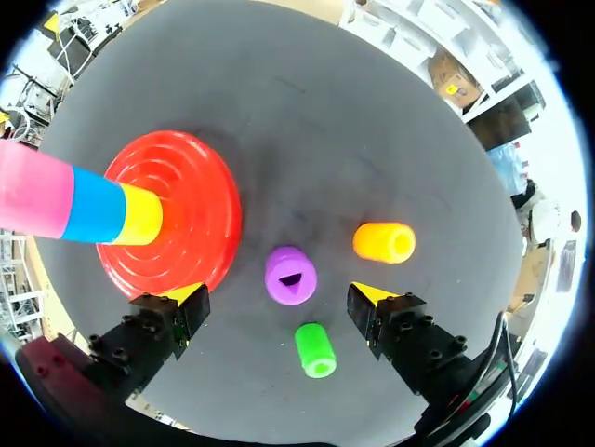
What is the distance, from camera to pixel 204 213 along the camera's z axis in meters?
0.143

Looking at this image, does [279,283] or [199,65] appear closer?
[279,283]

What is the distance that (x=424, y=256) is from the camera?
6.81 inches

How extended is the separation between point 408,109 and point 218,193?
0.785 ft

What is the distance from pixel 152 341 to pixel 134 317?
0.018 m

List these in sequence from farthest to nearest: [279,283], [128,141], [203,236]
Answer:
[128,141], [203,236], [279,283]

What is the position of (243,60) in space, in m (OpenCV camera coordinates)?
(-0.051, -0.189, 0.177)

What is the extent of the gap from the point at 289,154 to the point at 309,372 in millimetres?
181

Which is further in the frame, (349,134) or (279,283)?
(349,134)

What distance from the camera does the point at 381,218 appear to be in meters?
0.173

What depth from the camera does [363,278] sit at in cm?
16.9

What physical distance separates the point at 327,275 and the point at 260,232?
2.77 inches

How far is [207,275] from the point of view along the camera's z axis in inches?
5.57

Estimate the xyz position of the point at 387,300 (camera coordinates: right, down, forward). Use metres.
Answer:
(0.047, 0.038, 0.076)

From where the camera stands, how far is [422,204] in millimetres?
176

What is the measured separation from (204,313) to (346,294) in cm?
12.6

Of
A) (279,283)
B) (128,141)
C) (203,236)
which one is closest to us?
(279,283)

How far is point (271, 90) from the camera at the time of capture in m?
0.176

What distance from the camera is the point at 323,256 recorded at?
0.168 metres

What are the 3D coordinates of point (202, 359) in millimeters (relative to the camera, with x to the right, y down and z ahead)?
(-89, 153, 156)

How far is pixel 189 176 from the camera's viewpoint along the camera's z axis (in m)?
0.144

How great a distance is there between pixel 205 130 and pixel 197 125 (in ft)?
0.043

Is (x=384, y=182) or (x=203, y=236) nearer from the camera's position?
(x=203, y=236)
